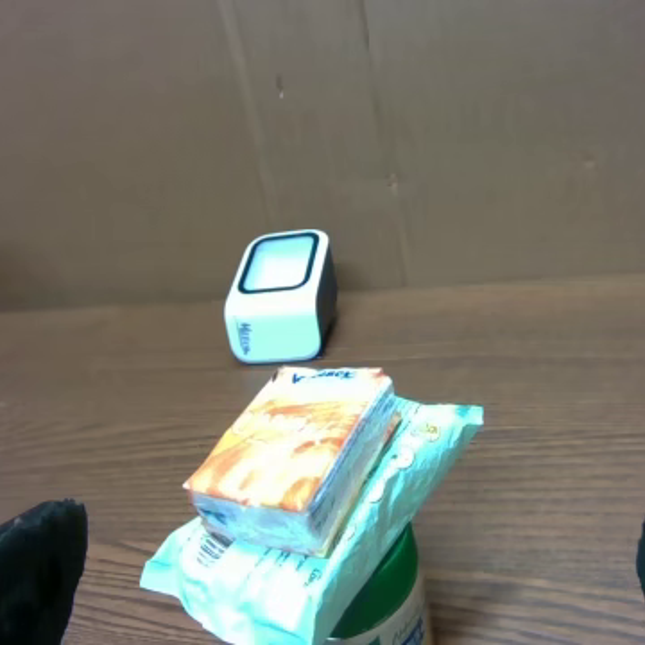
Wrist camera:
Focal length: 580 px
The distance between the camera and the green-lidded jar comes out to 215 mm.
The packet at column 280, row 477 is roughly 54 mm across.
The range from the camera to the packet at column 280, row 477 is 194 mm.
